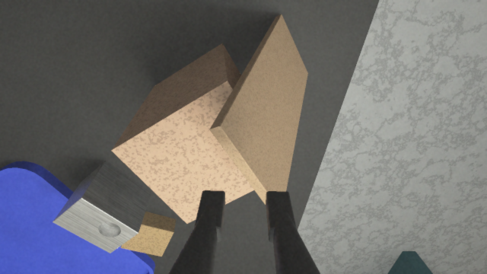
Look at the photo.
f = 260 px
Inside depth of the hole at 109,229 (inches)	0.6 in
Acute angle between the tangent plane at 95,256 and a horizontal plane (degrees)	0°
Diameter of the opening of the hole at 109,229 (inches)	1.0 in
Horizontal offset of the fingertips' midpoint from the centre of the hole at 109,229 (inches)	9.1 in
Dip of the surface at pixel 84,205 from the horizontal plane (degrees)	1°
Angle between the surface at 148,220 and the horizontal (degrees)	90°
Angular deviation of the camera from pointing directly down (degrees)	30°
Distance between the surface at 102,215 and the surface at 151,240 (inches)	4.6 in
